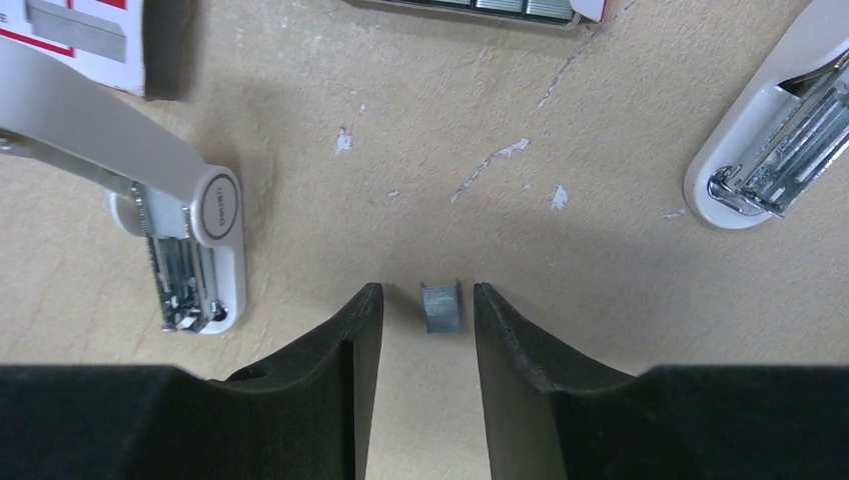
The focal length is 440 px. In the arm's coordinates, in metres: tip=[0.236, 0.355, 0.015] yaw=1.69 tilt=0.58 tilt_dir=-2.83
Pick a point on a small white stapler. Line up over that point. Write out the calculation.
Small white stapler: at (69, 127)
Spot straight below the gripper: (429, 286)
Error right in the image ≈ -0.061 m
Error up in the image ≈ 0.059 m
Image right, in the arm's axes = (cos(yaw), sin(yaw)) = (cos(1.69), sin(1.69)) = (-0.119, 0.993)
Image up, in the arm's axes = (-sin(yaw), cos(yaw)) = (-0.993, -0.119)
Move = error right * image right + error up * image up = -0.061 * (-0.119, 0.993) + 0.059 * (-0.993, -0.119) = (-0.051, -0.068) m
New position = tip + move = (0.236, 0.355) + (-0.051, -0.068) = (0.185, 0.287) m
Length of the move = sqrt((-0.051)^2 + (-0.068)^2) = 0.085 m
Lined up before moving (within 0.02 m)? 0.085 >= 0.02, so no
